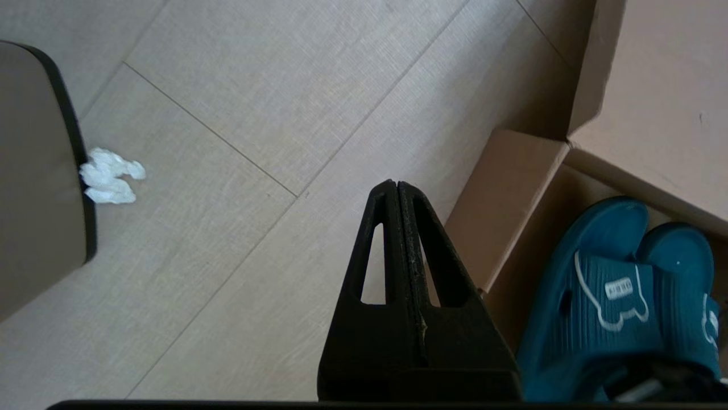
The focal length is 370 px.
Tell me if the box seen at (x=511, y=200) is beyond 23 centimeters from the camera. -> yes
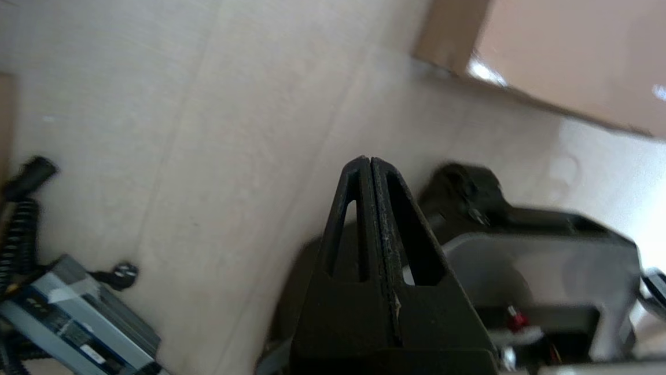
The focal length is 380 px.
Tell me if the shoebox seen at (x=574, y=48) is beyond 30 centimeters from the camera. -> yes
